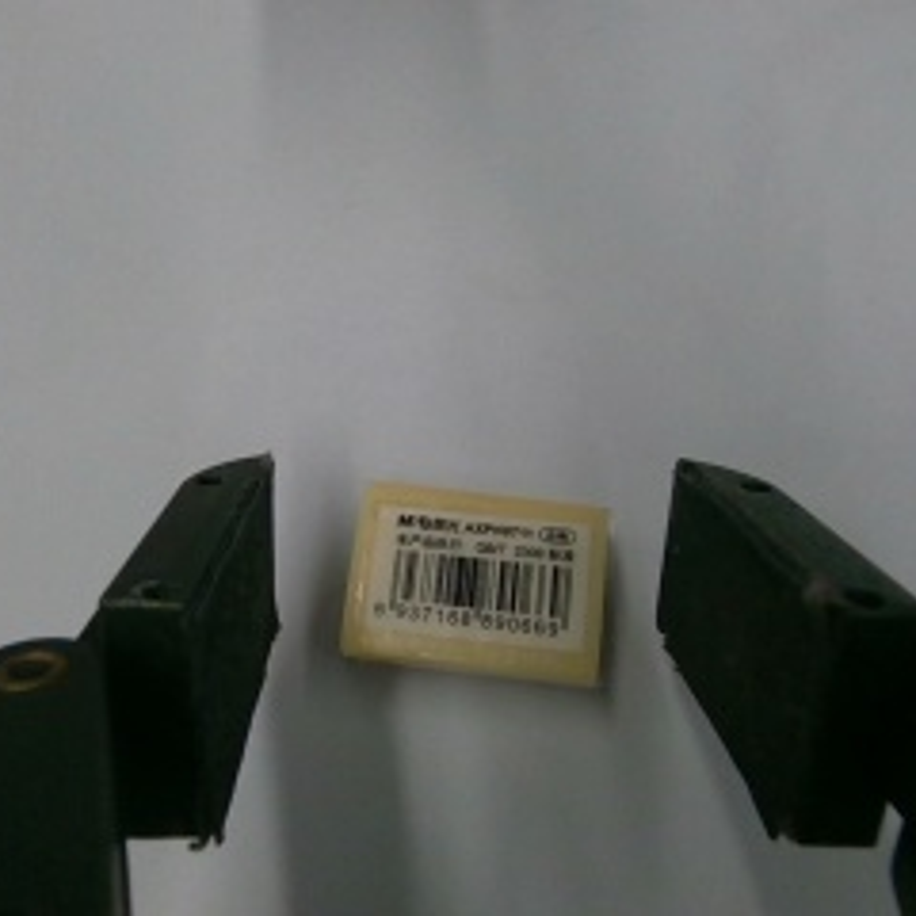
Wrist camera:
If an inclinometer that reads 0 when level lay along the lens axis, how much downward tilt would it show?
71°
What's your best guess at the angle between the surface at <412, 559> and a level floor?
1°
